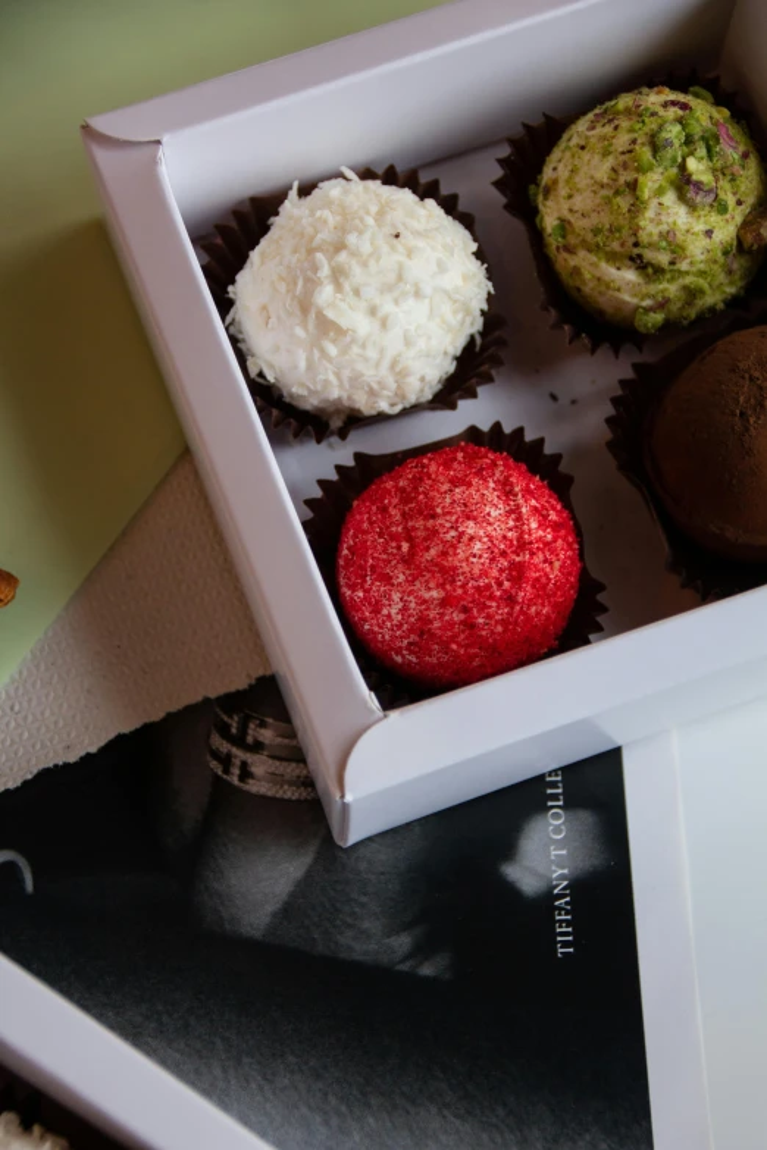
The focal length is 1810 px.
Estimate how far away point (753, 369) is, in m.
0.248
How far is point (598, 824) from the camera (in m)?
0.271
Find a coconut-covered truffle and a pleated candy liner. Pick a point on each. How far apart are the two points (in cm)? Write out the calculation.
Coconut-covered truffle: at (359, 298), depth ~ 24.5 cm
Pleated candy liner: at (269, 394), depth ~ 26.1 cm
Offset in the image plane ~ 1.7 cm
Depth offset = 26.1 - 24.5 = 1.6 cm
Total distance = sqrt(offset in the image plane**2 + depth offset**2) = sqrt(1.7**2 + 1.6**2) = 2.3 cm
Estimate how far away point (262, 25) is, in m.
0.280
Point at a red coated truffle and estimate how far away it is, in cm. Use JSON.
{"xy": [457, 567], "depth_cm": 23.8}
